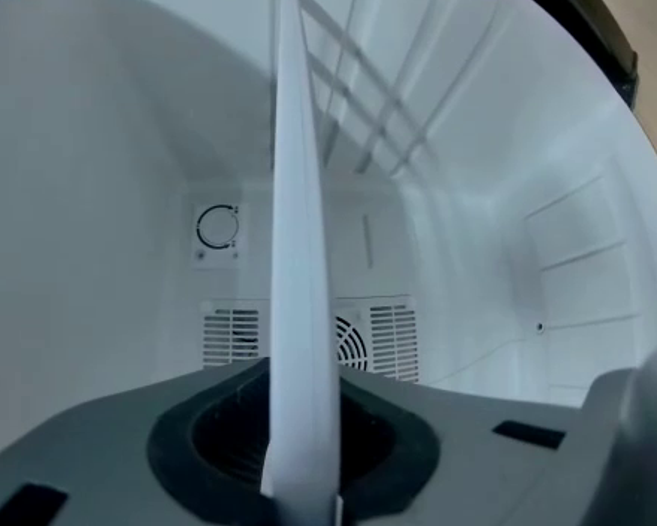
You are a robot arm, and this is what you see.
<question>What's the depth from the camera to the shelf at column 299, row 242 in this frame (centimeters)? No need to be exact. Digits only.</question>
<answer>7</answer>
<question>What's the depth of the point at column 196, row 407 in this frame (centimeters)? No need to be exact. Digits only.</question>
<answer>5</answer>
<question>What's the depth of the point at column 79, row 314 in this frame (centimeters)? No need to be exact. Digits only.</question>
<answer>9</answer>
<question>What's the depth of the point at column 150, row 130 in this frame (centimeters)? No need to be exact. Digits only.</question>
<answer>12</answer>
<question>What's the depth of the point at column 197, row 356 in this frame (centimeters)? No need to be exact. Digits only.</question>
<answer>17</answer>
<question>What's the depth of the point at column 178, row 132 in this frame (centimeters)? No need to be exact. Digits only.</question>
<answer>13</answer>
